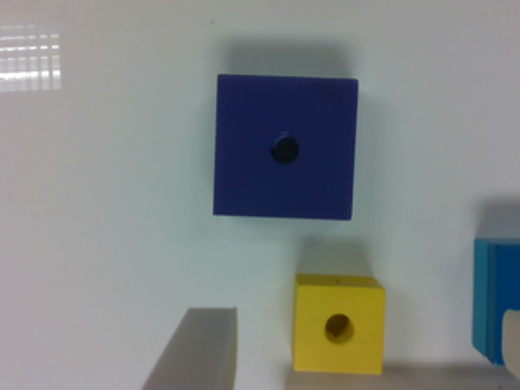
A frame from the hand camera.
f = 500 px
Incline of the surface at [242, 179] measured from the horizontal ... 1°
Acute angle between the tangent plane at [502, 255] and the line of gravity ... 83°
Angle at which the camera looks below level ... 87°
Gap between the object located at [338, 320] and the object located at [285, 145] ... 3.7 cm
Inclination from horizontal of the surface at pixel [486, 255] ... 88°
